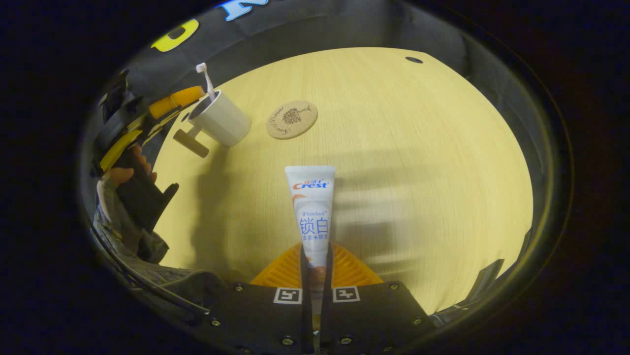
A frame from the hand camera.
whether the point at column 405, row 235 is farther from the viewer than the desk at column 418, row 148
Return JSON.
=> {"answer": false}
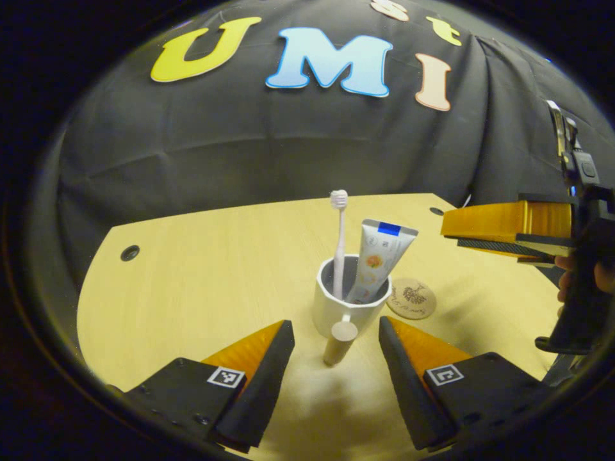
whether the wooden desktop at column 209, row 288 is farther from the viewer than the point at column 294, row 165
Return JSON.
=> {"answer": false}
